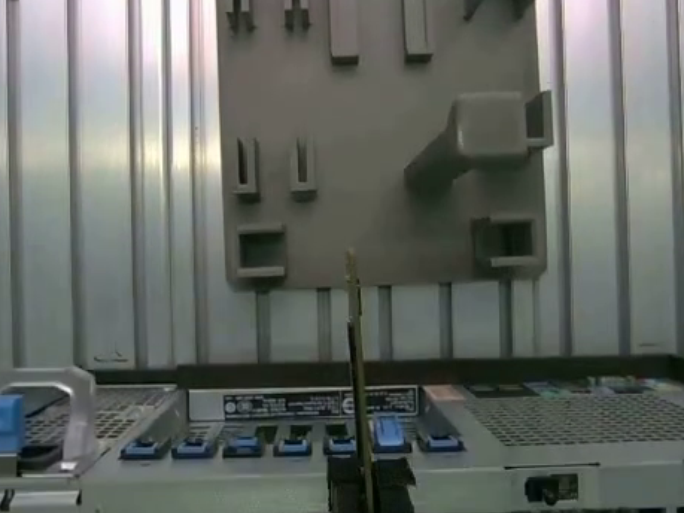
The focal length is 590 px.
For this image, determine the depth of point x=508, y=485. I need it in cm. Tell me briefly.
Around 21.7 cm.
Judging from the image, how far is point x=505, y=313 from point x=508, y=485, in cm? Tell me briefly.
approx 18.2 cm
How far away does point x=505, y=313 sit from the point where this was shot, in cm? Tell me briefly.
I'd estimate 38.7 cm.
